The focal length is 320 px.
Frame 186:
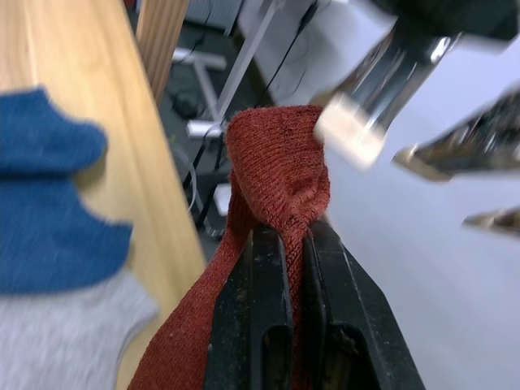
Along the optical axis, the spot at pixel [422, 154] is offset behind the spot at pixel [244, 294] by 6.6 cm.
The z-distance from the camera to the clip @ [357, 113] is 9.7 cm.
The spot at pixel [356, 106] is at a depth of 9.7 cm.
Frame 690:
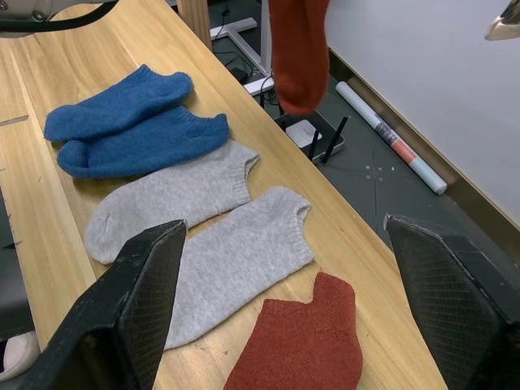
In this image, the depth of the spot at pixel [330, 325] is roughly 24.4 cm.
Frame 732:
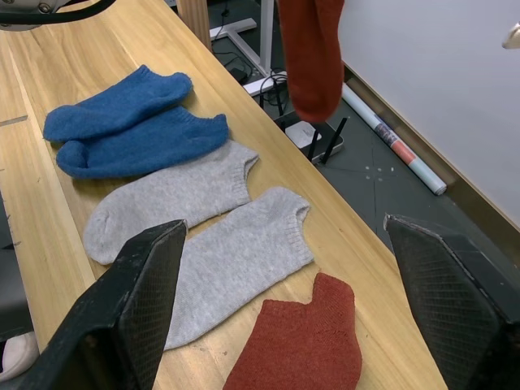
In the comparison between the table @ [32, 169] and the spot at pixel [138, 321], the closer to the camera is the spot at pixel [138, 321].
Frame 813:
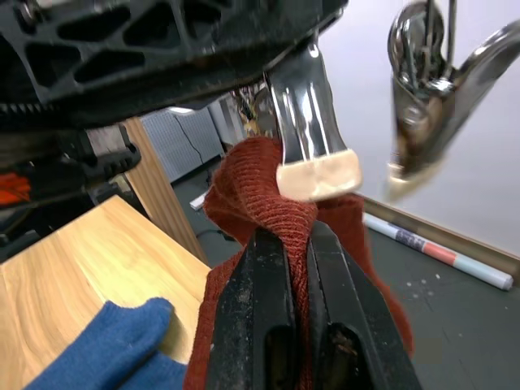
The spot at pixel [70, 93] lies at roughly 7.2 cm from the camera.
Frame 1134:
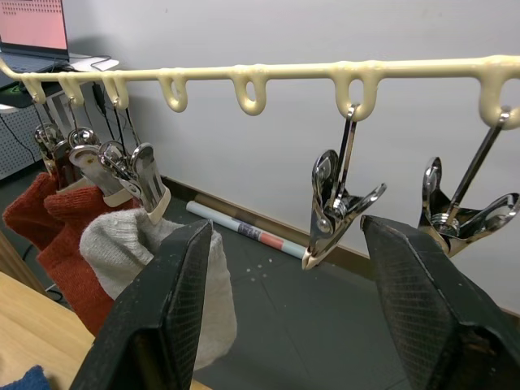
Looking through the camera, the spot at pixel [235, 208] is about 126.0 cm away.
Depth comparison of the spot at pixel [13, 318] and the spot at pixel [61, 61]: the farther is the spot at pixel [61, 61].
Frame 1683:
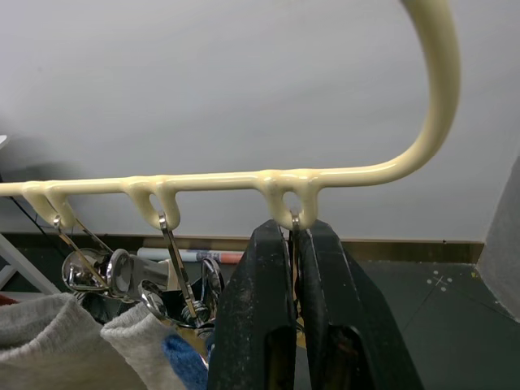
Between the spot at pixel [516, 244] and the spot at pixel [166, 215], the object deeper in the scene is the spot at pixel [516, 244].
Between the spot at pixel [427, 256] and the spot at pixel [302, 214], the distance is 105.3 cm.
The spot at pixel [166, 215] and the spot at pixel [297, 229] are 3.9 cm apart.
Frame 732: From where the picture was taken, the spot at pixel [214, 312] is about 25.5 cm away.
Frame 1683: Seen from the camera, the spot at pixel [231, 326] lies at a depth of 6.1 cm.
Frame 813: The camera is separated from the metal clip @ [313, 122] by 8.5 cm.
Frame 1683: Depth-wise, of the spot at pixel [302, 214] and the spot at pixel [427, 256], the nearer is the spot at pixel [302, 214].
